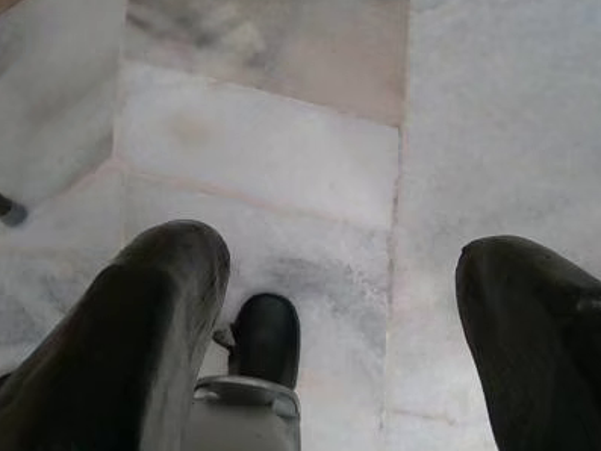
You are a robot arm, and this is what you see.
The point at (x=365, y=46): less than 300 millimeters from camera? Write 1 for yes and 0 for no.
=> 0
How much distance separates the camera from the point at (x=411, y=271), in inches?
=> 25.6 inches.
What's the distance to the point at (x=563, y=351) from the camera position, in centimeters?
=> 6.7 centimeters.
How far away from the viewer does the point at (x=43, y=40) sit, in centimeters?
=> 66.0 centimeters.
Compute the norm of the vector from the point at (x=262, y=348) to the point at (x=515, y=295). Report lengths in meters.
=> 0.556 meters.
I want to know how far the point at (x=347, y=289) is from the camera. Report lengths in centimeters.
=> 64.8 centimeters.
